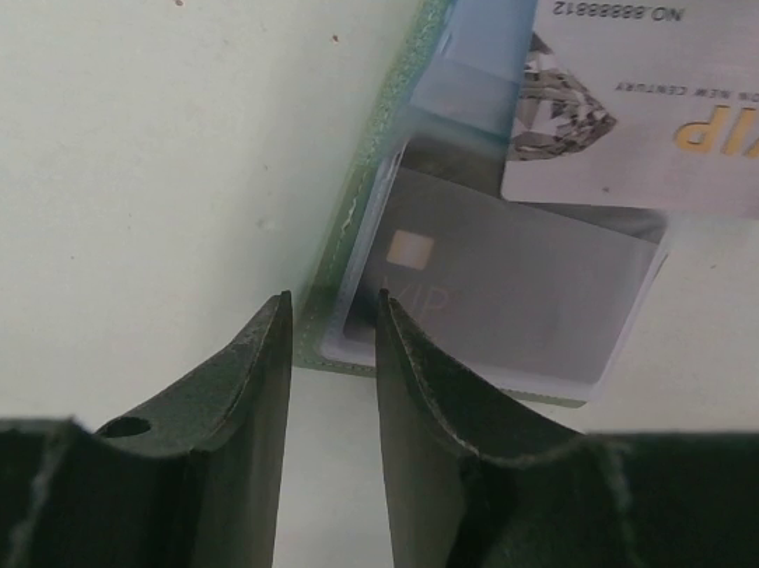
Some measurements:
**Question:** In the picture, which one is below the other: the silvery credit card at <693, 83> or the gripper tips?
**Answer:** the gripper tips

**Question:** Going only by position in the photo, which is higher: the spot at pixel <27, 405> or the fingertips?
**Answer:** the fingertips

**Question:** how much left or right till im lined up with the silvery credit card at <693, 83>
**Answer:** 8.0 cm right

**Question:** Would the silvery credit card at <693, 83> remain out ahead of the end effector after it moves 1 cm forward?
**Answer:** yes

